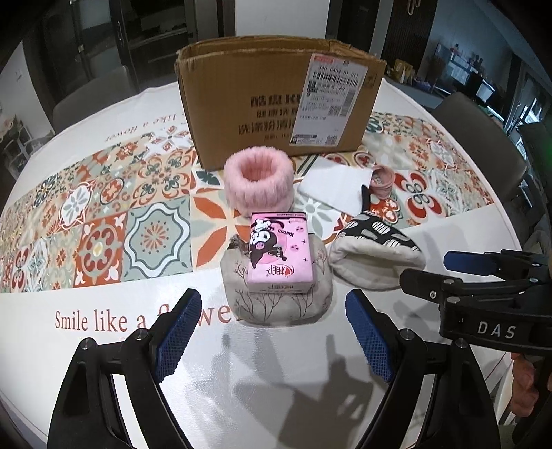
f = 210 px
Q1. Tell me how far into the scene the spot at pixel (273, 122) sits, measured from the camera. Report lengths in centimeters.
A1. 22

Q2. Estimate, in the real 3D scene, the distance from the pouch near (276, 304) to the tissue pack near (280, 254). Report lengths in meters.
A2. 0.04

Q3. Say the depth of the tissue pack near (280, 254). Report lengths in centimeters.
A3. 17

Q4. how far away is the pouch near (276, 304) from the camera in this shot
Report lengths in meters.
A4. 0.16

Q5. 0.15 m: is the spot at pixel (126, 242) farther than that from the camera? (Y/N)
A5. Y

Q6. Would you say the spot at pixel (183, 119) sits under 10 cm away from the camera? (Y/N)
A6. N

